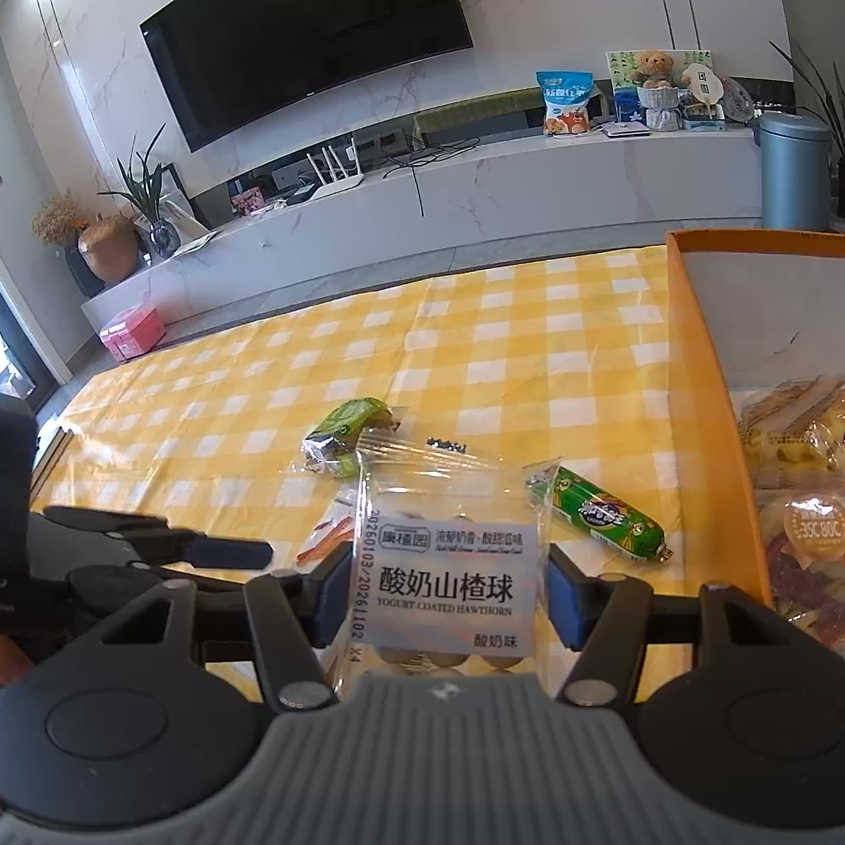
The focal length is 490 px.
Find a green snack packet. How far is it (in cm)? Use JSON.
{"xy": [595, 511], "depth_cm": 22.3}
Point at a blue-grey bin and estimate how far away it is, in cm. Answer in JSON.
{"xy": [794, 142], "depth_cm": 97.7}
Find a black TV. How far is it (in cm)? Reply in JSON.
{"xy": [231, 63], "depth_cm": 139.3}
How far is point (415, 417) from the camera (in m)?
0.33
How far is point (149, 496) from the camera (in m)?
0.35
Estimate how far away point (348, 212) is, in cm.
165.0
